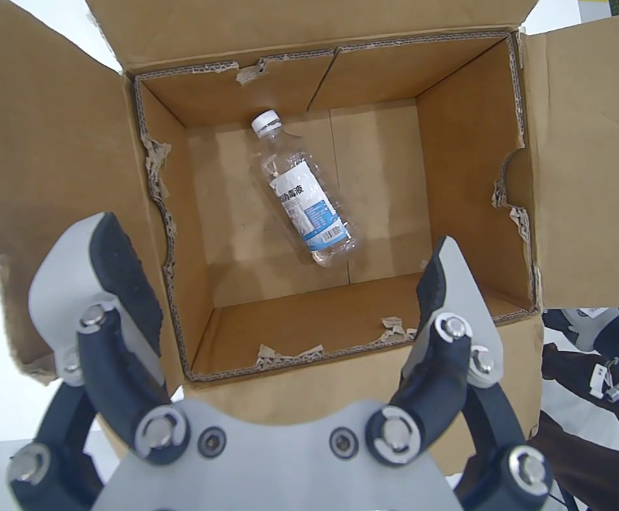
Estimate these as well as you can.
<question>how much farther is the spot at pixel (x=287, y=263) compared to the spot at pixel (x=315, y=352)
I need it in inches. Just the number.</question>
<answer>5.5</answer>
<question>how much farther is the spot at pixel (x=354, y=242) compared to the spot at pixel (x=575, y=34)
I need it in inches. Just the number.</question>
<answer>7.3</answer>
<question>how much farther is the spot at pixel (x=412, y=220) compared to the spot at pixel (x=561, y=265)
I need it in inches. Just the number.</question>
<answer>5.6</answer>
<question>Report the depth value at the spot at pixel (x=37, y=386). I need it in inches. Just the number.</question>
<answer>14.6</answer>
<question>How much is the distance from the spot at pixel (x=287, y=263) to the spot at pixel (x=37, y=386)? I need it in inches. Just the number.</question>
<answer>14.2</answer>
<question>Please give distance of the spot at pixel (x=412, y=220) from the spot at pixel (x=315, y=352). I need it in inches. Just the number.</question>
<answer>9.2</answer>
